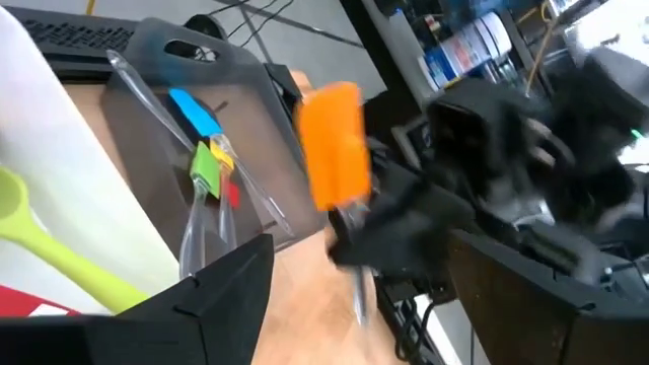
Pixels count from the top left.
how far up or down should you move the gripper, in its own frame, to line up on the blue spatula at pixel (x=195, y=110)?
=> Up: 16 millimetres.
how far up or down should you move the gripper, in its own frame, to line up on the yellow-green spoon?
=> Down: 25 millimetres.
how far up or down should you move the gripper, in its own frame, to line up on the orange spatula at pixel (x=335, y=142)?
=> Up: 22 millimetres.
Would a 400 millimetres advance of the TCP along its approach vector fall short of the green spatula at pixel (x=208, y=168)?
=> No.
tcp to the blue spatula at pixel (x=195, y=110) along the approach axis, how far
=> 232 millimetres.
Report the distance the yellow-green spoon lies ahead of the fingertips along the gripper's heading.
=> 40 millimetres.
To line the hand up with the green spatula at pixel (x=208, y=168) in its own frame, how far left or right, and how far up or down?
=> Left: 110 millimetres and down: 25 millimetres.
